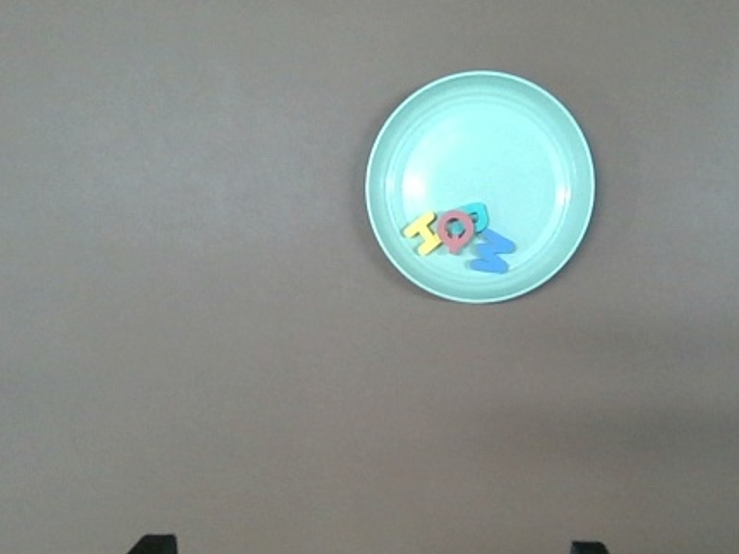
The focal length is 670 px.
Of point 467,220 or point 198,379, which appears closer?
point 467,220

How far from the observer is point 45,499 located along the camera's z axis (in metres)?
0.662

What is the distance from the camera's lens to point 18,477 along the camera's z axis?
66.4cm

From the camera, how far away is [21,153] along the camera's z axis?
0.644 metres

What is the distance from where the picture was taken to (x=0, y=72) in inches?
25.23

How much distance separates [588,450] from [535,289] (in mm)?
163

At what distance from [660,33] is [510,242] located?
0.741 feet

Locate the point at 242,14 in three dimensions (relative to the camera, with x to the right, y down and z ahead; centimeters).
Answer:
(-11.2, -23.3, 61.7)

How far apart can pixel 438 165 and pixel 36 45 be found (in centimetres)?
38.0

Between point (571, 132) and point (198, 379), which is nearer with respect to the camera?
point (571, 132)

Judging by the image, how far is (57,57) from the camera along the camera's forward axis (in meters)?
0.635

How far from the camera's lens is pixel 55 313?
0.650 metres

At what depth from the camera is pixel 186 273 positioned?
25.06 inches

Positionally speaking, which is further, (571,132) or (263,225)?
(263,225)

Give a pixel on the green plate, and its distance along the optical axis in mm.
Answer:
(491, 136), 598 mm

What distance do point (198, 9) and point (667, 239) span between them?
471 mm

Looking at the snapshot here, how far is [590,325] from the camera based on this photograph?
602mm

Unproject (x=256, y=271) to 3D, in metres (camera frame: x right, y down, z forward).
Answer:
(-0.104, -0.004, 0.630)
